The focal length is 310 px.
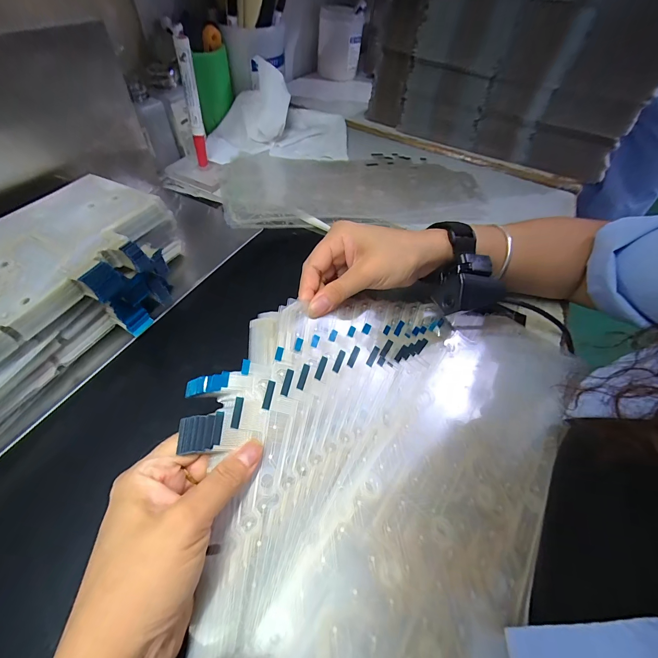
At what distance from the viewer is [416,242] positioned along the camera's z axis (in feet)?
0.849

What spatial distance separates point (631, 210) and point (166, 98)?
3.791 feet

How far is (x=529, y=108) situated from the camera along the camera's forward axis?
1.592 feet

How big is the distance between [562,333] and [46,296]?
45.9 centimetres

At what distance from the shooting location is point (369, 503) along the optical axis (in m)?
0.203

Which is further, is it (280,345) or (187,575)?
(280,345)

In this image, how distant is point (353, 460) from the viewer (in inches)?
8.62

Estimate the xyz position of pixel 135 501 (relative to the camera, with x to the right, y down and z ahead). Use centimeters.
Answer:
(-9.9, 8.9, 16.0)

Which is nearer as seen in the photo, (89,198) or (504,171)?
(89,198)

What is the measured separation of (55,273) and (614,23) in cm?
71.6

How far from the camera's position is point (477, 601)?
0.181 metres

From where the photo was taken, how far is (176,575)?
0.140 meters

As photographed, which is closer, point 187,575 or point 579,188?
point 187,575

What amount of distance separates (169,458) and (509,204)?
53.5cm

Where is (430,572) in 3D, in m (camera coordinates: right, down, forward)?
(0.061, 0.146, 0.186)

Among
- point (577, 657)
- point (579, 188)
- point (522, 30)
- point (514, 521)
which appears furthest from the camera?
point (579, 188)

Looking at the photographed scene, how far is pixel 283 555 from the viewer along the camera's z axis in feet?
0.601

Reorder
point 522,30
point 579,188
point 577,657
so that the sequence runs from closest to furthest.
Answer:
1. point 577,657
2. point 522,30
3. point 579,188

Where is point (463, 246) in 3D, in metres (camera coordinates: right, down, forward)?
(0.117, -0.071, 0.270)

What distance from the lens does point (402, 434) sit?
235 mm

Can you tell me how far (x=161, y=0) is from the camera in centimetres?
42.0

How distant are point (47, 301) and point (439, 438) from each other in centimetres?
31.1

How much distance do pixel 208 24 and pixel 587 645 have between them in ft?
2.285
